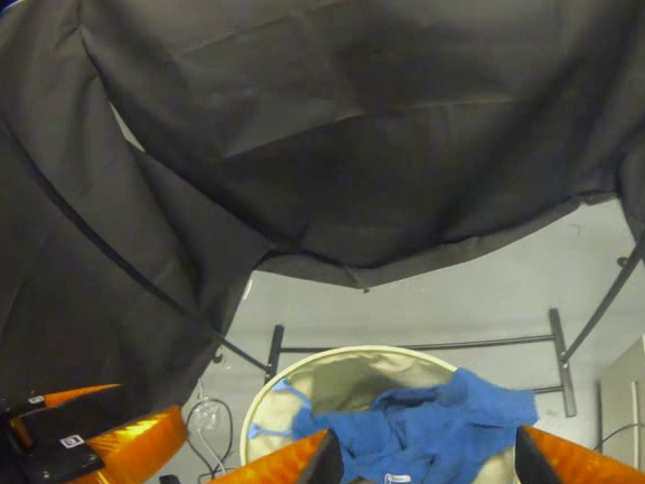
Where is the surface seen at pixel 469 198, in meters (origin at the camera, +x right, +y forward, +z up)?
(0.414, 0.961, 0.147)

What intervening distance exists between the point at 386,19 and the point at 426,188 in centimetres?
52.6

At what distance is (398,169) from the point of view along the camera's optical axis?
2.959ft

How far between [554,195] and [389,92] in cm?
64.5

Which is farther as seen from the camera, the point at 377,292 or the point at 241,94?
the point at 377,292

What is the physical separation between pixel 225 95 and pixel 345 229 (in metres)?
0.55

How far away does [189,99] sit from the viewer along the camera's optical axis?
762 mm

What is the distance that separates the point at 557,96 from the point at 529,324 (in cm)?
71.8

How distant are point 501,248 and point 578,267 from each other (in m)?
0.26

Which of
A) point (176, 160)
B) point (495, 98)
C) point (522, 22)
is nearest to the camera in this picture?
point (522, 22)

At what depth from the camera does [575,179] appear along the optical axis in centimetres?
88.8

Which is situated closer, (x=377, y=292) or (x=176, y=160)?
(x=176, y=160)

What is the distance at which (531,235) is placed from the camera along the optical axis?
40.17 inches

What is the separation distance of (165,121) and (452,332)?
1.01 metres

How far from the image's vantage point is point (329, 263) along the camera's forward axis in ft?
3.88

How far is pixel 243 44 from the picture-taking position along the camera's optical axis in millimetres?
671

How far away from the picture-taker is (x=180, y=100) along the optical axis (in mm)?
761

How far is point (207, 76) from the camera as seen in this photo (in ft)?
2.37

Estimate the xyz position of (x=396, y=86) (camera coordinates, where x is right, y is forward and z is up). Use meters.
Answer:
(0.141, 0.729, 0.398)

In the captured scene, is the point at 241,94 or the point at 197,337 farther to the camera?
the point at 197,337

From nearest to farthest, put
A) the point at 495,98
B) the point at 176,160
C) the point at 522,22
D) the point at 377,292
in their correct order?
1. the point at 522,22
2. the point at 495,98
3. the point at 176,160
4. the point at 377,292

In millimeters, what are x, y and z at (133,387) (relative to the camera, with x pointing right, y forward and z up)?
(-684, 1007, -507)

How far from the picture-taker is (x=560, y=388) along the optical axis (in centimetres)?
68.5
